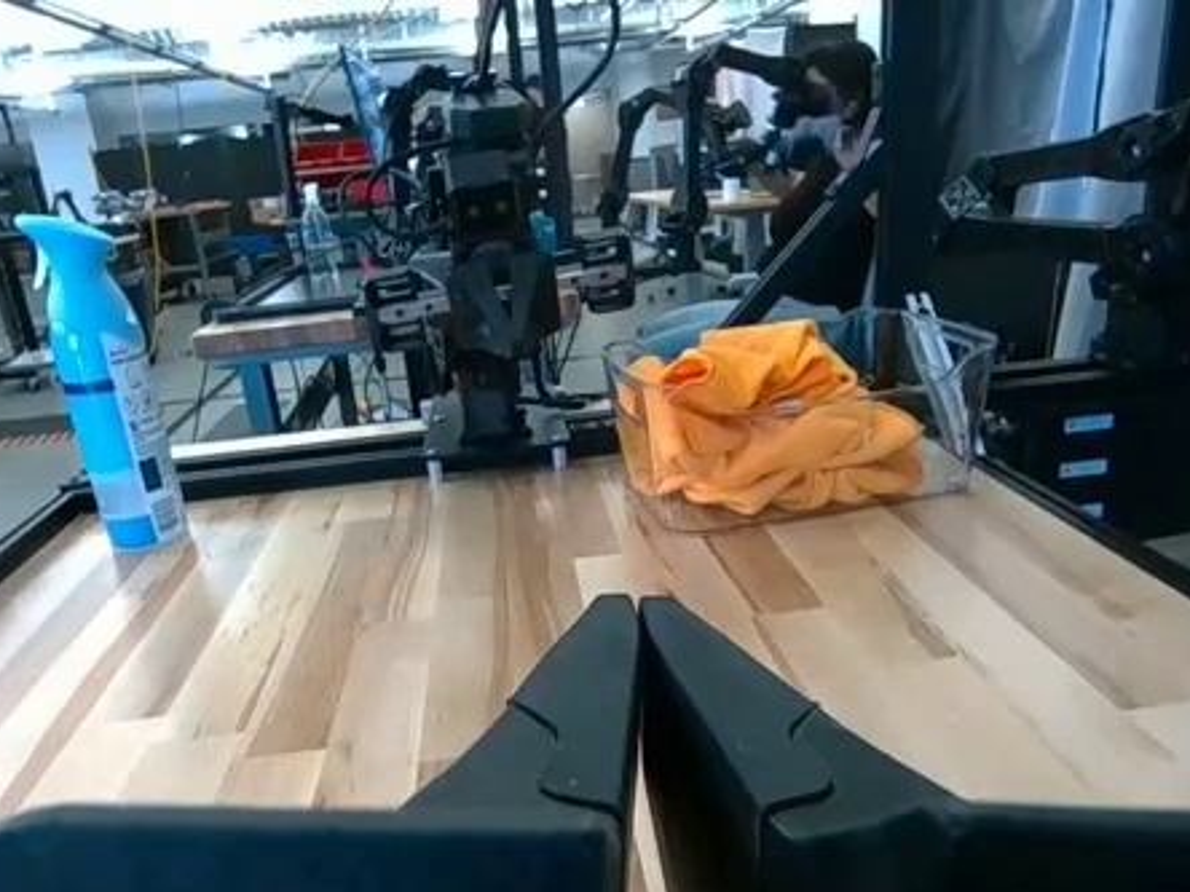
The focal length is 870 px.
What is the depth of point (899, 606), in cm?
47.7
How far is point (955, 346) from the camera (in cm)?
70.8
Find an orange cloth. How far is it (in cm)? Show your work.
Position in the image: (767, 432)
Opposite edges: (643, 435), (888, 404)
Span in the image = √((888 − 643)² + (435 − 404)²) = 247 px
Real span ≈ 17.5 cm
Distance = focal length × real span ÷ span in the image = 870 × 17.5 ÷ 247 = 61.6 cm
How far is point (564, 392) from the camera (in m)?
0.779
